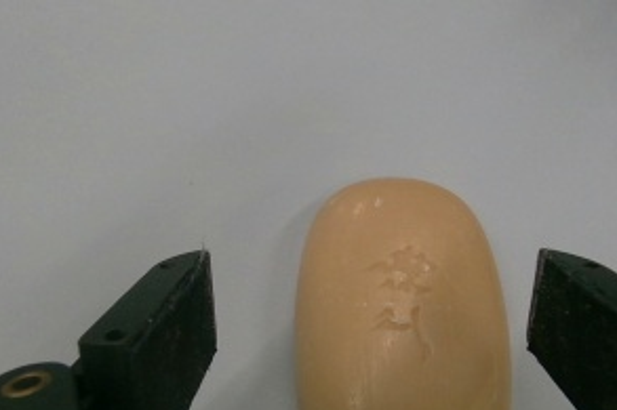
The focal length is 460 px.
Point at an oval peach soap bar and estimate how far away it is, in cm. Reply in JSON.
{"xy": [403, 352], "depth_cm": 11.2}
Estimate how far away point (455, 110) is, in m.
0.182
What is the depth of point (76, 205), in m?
0.163
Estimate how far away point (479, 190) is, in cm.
16.5
